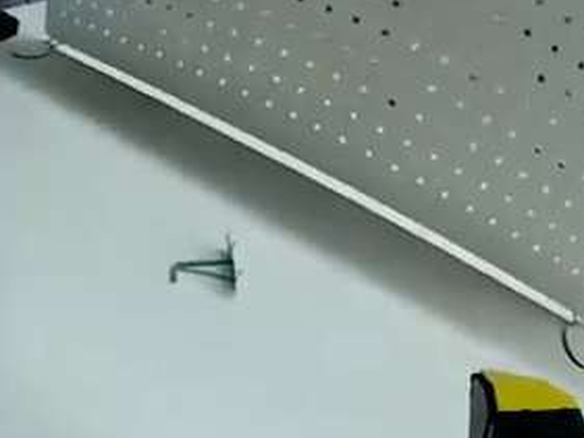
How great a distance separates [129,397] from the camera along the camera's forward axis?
0.21 meters

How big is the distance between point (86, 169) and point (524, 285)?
1.344 feet

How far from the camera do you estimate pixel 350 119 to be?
37.3 centimetres

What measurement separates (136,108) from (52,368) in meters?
0.29

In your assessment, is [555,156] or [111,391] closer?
[111,391]

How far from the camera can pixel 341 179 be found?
0.41m

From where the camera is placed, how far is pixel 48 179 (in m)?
0.30

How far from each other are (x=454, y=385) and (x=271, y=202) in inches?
8.21

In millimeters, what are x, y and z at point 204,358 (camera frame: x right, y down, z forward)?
(-47, 81, 242)

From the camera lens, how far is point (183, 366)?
0.23 metres

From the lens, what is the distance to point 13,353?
0.640 feet

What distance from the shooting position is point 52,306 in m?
0.23

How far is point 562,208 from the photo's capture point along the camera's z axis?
0.33 meters

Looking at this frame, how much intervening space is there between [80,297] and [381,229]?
25.7cm

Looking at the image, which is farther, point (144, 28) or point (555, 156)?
point (144, 28)

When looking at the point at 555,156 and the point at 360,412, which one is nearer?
the point at 360,412

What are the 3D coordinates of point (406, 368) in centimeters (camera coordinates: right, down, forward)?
(8.0, 10.2, 28.2)

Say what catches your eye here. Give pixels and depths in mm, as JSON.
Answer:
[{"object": "loose hook", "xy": [206, 268], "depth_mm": 291}, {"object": "pegboard", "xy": [433, 15], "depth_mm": 300}]
